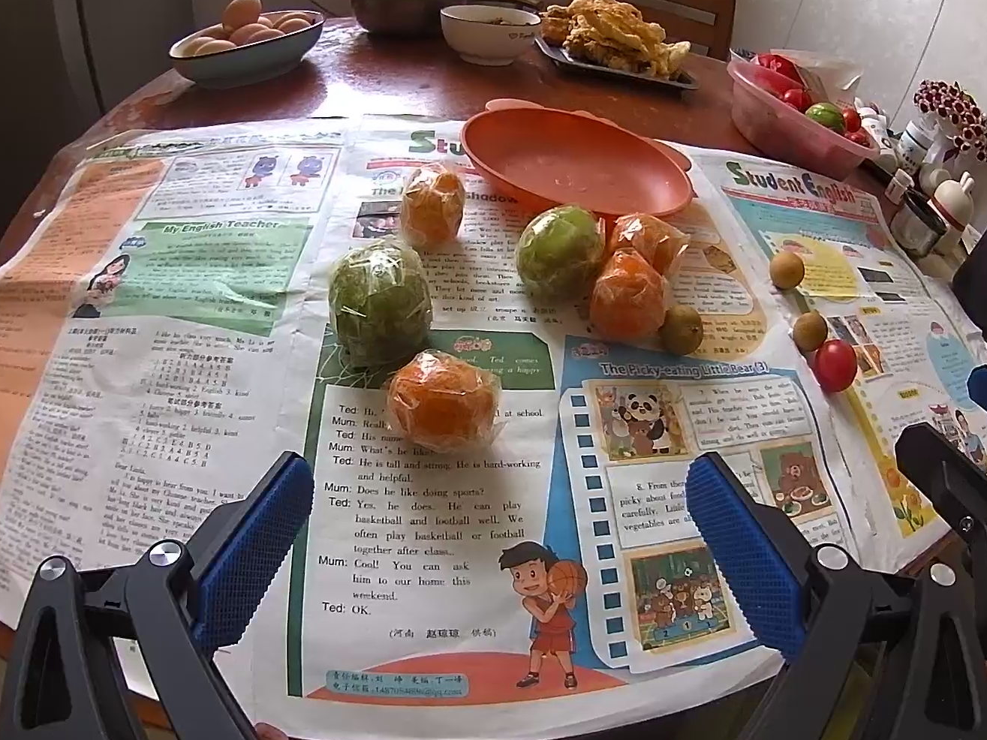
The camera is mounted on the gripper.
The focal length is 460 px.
**Which is farther from the spot the photo was taken from, the wrapped green fruit or the orange dish?
[A] the wrapped green fruit
[B] the orange dish**
B

**Looking at the wrapped orange, how wide is it?
[A] 1.6 inches
[B] 2.2 inches**
A

**If I'm looking through this camera, how far away is the newspaper-covered worktop?
[A] 9.7 inches
[B] 6.7 inches**
B

